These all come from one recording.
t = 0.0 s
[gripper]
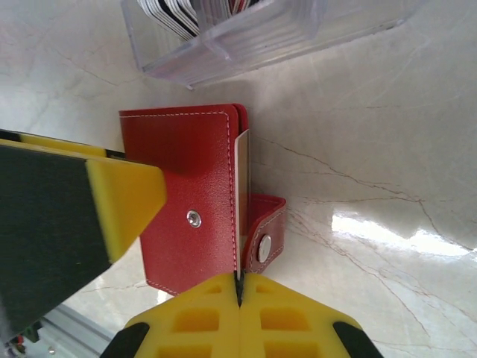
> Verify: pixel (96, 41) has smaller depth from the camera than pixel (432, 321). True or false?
false
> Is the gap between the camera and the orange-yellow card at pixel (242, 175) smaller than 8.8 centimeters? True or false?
false
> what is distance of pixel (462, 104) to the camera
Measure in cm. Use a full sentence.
The camera is separated from pixel (462, 104) by 9.3 centimeters.
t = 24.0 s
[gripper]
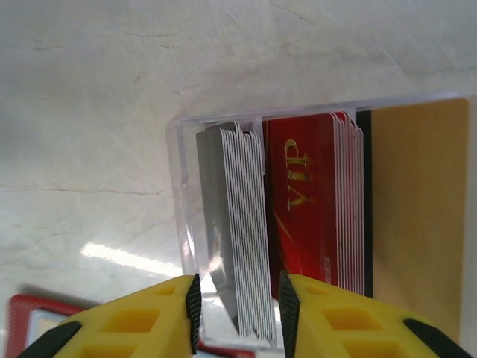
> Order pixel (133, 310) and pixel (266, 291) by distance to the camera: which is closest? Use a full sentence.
Of pixel (266, 291) and pixel (133, 310), the one nearer the lens is pixel (133, 310).
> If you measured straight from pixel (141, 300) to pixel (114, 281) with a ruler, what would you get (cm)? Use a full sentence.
The distance of pixel (141, 300) from pixel (114, 281) is about 12.7 centimeters.
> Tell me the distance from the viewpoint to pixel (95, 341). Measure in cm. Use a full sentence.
Pixel (95, 341) has a depth from the camera of 5.7 centimeters.
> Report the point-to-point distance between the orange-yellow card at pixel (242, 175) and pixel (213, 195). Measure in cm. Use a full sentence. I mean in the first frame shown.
The orange-yellow card at pixel (242, 175) and pixel (213, 195) are 1.8 centimeters apart.
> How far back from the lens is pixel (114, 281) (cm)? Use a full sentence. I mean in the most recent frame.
As far as I can tell, pixel (114, 281) is 18.4 centimeters from the camera.
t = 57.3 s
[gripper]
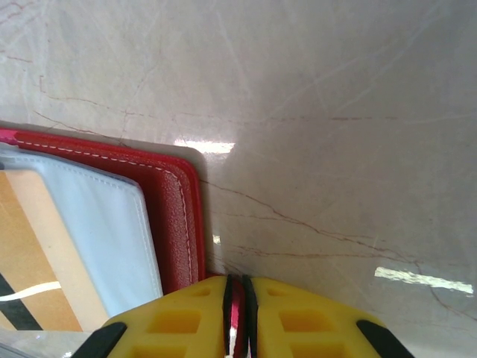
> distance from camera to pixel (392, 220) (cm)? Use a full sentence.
Pixel (392, 220) is at a depth of 6.3 centimeters.
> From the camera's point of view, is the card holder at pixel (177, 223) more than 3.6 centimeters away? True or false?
true
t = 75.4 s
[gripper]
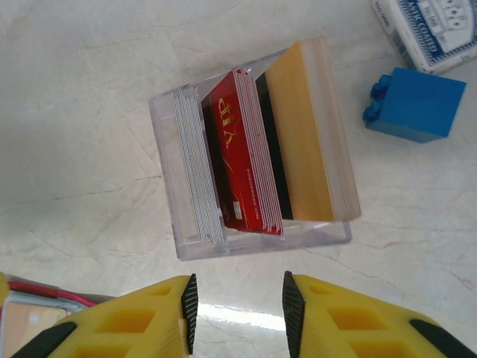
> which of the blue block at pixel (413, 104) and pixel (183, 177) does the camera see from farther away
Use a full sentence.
When the blue block at pixel (413, 104) and pixel (183, 177) are compared by camera distance, the farther is pixel (183, 177).
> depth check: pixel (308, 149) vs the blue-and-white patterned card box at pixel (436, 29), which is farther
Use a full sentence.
From the camera's viewpoint, the farther of pixel (308, 149) and the blue-and-white patterned card box at pixel (436, 29) is the blue-and-white patterned card box at pixel (436, 29).
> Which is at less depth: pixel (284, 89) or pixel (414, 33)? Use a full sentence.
Of pixel (284, 89) and pixel (414, 33), the shallower in depth is pixel (284, 89).
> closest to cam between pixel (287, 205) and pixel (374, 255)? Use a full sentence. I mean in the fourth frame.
From the camera's viewpoint, the closer of pixel (287, 205) and pixel (374, 255) is pixel (287, 205).
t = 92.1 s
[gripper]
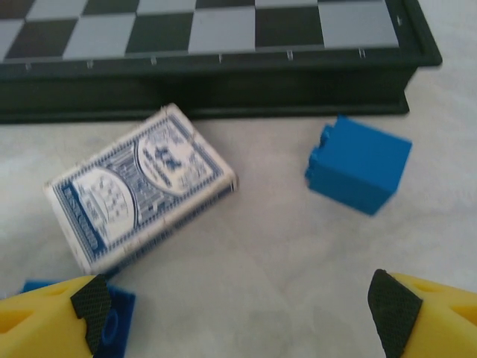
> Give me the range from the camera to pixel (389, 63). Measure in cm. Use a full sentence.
The photo places pixel (389, 63) at a depth of 15.9 centimeters.
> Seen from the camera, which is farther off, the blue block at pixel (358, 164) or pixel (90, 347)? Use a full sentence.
From the camera's viewpoint, the farther of the blue block at pixel (358, 164) and pixel (90, 347) is the blue block at pixel (358, 164).
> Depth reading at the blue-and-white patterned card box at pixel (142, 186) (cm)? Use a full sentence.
The blue-and-white patterned card box at pixel (142, 186) appears at a camera distance of 15.8 centimeters.
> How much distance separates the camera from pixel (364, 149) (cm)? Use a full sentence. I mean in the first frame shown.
The range from the camera to pixel (364, 149) is 11.1 centimeters.
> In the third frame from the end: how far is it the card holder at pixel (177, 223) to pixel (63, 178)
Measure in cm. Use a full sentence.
The card holder at pixel (177, 223) and pixel (63, 178) sit about 3.6 centimeters from each other.
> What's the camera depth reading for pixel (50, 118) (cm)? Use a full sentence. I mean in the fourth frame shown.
Pixel (50, 118) has a depth from the camera of 24.9 centimeters.
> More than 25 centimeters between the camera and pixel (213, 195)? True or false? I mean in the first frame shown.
false
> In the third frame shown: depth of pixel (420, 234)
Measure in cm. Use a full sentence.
From where the picture was taken, pixel (420, 234) is about 6.2 centimeters away.
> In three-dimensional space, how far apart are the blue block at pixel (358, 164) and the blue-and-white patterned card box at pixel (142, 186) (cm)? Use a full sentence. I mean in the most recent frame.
The segment joining the blue block at pixel (358, 164) and the blue-and-white patterned card box at pixel (142, 186) has a length of 11.1 centimeters.
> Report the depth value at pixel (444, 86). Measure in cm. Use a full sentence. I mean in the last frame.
The depth at pixel (444, 86) is 19.9 centimeters.
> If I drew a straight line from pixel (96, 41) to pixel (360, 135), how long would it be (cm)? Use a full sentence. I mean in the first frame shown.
Going straight from pixel (96, 41) to pixel (360, 135) covers 15.4 centimeters.
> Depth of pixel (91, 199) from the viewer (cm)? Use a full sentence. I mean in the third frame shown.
The estimated depth of pixel (91, 199) from the camera is 8.3 centimeters.
